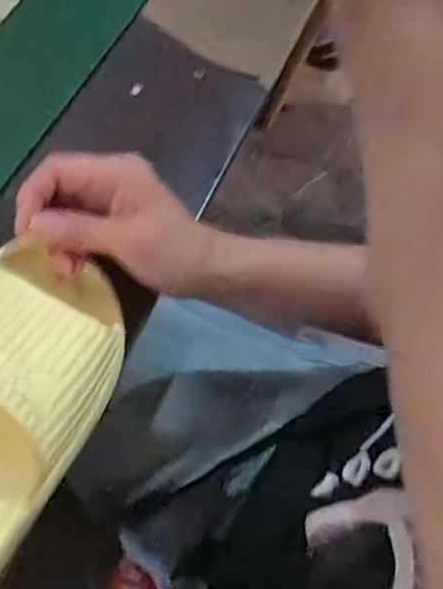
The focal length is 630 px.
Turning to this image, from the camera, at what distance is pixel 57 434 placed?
11.04 inches

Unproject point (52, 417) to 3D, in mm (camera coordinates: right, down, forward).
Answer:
(-79, 57, 279)

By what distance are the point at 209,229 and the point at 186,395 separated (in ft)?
0.496

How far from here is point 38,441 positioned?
272mm

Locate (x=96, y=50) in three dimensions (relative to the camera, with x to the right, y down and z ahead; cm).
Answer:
(-9.1, -17.4, 43.8)

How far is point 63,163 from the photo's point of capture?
315mm

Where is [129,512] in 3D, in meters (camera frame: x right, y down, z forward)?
(-0.070, 0.161, 0.457)

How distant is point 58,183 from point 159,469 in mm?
232

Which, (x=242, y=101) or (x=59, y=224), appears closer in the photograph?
(x=59, y=224)

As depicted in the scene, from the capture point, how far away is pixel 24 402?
0.889ft

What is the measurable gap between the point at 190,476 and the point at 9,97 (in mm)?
298

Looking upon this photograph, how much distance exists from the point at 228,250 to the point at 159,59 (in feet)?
0.604

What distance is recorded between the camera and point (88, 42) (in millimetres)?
434

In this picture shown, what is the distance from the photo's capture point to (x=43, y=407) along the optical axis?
27.8cm

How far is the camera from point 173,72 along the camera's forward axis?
0.456m

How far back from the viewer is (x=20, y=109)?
1.377 feet

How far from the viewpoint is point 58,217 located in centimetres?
31.7

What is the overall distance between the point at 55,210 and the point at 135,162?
50mm

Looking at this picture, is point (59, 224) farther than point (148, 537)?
No

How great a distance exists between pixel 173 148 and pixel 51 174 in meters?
0.169
